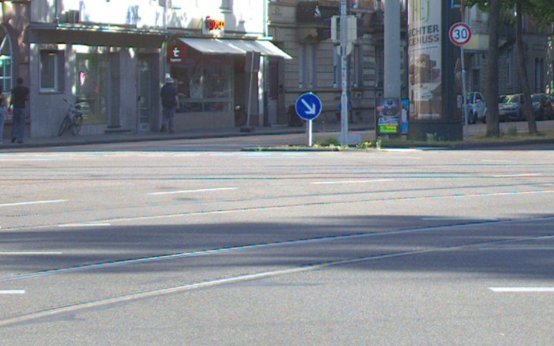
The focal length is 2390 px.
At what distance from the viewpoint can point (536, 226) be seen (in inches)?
837

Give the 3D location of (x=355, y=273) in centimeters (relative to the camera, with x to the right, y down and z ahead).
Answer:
(55, 69, 1668)

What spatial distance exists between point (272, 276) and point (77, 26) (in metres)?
61.5

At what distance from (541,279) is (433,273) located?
0.77 metres

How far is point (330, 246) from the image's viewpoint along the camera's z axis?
19.1 m

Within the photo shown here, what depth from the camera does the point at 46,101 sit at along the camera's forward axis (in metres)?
70.3

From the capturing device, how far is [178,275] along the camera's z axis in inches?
647

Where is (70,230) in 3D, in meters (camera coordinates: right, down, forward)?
(-1.79, 0.50, 20.83)

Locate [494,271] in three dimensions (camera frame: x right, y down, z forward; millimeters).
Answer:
(1537, 690, 16868)

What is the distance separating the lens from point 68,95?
3024 inches

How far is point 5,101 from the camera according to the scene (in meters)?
69.4

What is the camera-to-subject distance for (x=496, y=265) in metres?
17.3

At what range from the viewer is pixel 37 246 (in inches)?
748

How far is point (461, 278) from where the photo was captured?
53.5 feet

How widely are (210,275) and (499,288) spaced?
6.79 feet

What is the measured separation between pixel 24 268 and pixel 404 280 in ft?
9.16

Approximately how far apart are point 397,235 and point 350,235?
0.40 meters
